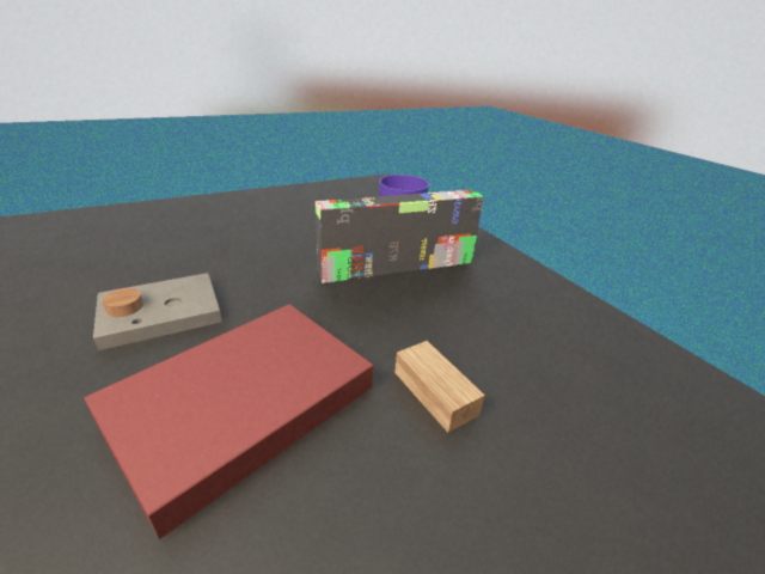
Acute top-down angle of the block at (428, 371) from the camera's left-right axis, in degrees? 58°.
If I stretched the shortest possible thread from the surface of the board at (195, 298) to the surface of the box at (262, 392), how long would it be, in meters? 0.051 m.
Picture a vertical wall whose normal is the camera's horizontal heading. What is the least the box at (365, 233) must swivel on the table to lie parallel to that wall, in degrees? 20°.
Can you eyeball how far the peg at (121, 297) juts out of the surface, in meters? 0.012 m.
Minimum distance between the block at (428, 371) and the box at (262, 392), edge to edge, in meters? 0.027 m.
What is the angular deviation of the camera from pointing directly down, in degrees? 58°.
